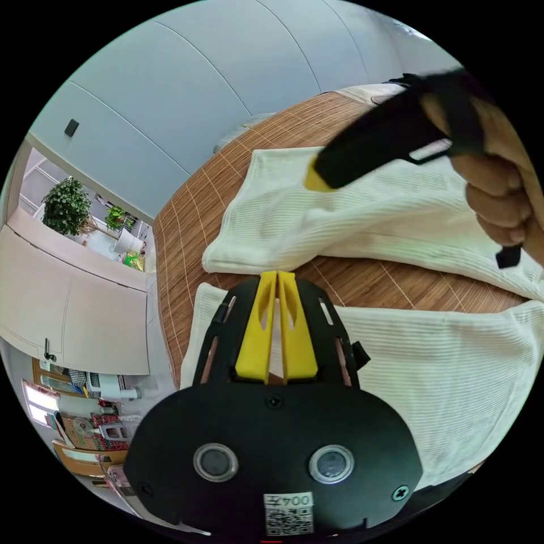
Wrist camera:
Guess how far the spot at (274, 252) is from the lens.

I'd say 19.5 cm.

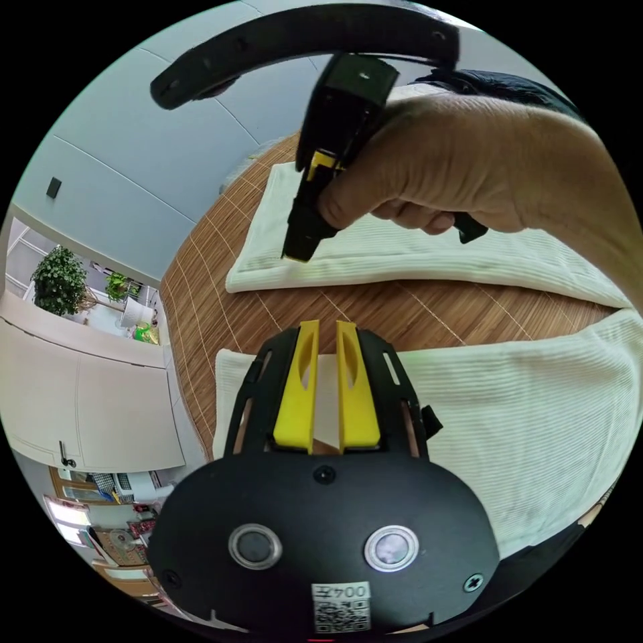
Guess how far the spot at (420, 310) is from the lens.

I'd say 15.9 cm.

